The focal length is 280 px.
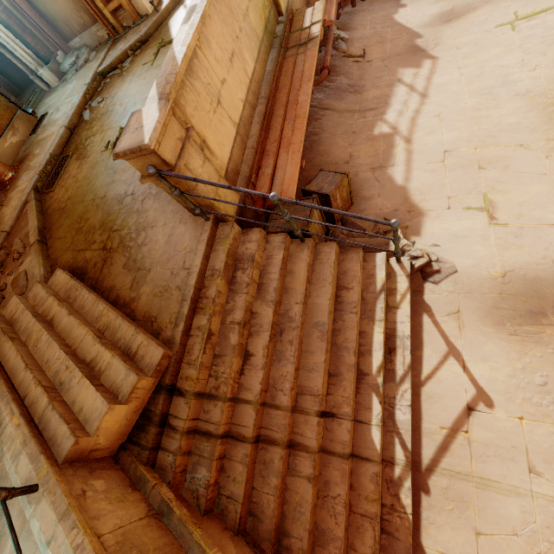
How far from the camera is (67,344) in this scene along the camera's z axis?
340 cm

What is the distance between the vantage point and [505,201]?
4.14m

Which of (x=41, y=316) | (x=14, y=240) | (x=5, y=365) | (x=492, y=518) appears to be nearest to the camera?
(x=492, y=518)

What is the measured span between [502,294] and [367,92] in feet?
18.7

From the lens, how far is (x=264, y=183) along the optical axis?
4207mm

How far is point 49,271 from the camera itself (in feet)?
15.7

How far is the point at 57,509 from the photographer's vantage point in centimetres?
202

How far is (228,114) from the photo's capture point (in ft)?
12.9

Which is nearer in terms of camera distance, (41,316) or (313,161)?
(41,316)

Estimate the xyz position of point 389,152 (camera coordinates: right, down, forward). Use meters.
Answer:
(2.16, -2.37, 5.29)

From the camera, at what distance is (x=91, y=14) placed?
25.5 feet

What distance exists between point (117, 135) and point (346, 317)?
584 cm

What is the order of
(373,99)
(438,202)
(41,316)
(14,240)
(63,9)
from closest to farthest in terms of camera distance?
(41,316)
(438,202)
(14,240)
(373,99)
(63,9)

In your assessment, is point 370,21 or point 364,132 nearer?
point 364,132

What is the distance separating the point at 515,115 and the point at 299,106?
12.6 ft

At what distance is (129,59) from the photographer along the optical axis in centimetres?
727

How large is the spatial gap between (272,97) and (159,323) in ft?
13.9

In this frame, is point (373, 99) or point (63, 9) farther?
point (63, 9)

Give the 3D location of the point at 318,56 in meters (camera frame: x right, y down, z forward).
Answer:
(1.12, -5.89, 7.41)

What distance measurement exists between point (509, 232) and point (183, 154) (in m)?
4.36

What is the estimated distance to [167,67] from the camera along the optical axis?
309cm

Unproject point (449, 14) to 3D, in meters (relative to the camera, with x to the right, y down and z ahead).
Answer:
(4.59, -6.99, 7.37)

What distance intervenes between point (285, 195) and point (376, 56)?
20.7 ft
